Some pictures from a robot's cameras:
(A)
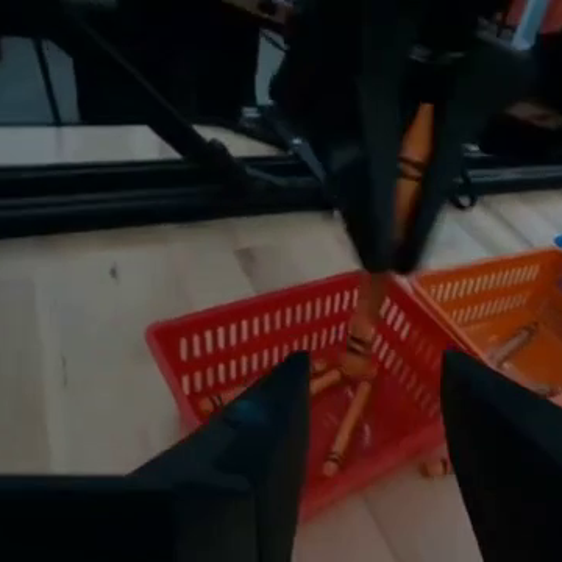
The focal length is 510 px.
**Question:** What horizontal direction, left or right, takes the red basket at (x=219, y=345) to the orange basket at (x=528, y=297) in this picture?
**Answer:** right

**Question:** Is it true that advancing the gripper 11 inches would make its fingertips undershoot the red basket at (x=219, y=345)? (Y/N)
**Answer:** N

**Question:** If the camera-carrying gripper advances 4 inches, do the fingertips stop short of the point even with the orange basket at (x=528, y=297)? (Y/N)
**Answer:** Y

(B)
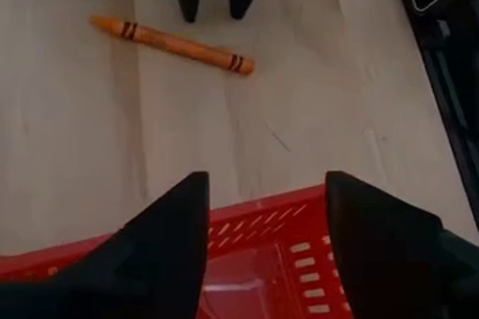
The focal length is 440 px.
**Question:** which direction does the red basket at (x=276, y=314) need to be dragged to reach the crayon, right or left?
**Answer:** left

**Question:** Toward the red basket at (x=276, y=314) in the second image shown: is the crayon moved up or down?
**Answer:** down

